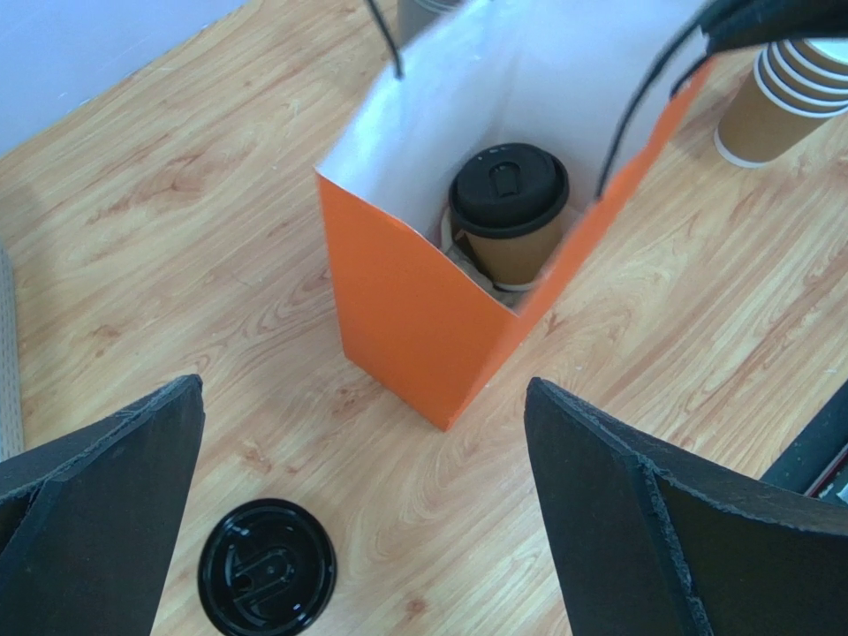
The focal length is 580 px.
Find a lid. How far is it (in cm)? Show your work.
Position in the image: (265, 577)
Opposite edges: (200, 567), (336, 567)
Span in the image = 336 - 200 = 136 px
True span ≈ 9.0 cm
Distance = focal length · true span / span in the image = 580 · 9.0 / 136 = 38.4 cm
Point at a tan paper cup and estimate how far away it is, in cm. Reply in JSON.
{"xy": [764, 124], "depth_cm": 51.0}
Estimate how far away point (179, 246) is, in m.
0.55
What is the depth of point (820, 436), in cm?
47.9
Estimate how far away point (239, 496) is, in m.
0.47
